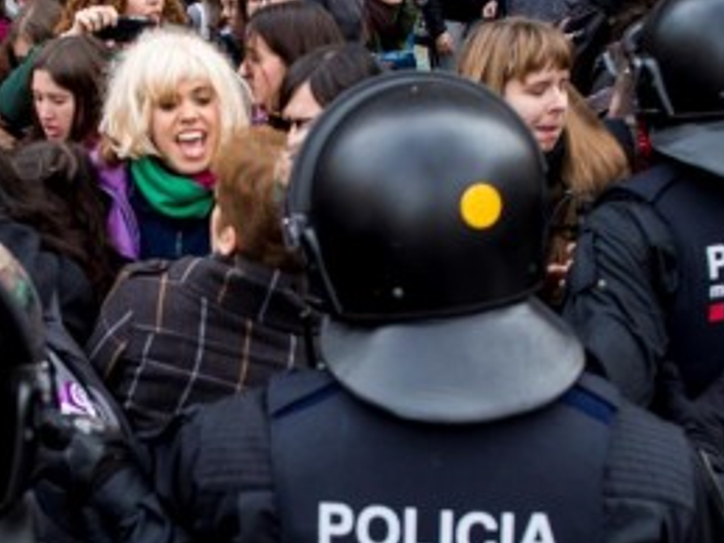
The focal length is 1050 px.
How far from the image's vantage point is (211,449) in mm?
1642

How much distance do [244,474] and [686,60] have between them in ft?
4.70

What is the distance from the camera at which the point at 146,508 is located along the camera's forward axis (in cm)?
172

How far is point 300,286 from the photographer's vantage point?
6.82 feet

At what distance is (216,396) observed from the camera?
6.80ft

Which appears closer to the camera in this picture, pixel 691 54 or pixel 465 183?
pixel 465 183

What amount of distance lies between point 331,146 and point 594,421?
0.56 meters

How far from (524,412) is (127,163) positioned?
199 centimetres

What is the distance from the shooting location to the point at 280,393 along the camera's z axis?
1.65 m

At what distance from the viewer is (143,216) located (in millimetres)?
3125

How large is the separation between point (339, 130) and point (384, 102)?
8 cm

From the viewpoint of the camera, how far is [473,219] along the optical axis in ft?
5.12

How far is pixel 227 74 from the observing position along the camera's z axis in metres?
3.24

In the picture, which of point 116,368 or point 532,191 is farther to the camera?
point 116,368

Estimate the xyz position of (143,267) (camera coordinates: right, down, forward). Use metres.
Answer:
(-0.48, -0.01, 2.27)

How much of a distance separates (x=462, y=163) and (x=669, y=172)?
105 cm

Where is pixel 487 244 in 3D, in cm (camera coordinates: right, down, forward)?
(18, -4, 158)

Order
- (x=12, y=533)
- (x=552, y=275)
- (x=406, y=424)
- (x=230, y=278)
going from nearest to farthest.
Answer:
(x=12, y=533) → (x=406, y=424) → (x=230, y=278) → (x=552, y=275)

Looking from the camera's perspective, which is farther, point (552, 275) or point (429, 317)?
point (552, 275)

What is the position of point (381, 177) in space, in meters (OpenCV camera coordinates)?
(0.03, -0.14, 1.57)

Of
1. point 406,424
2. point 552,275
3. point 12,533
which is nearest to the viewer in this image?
point 12,533

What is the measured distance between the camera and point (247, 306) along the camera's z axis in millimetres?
2084

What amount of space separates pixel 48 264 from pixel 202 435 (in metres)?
1.11
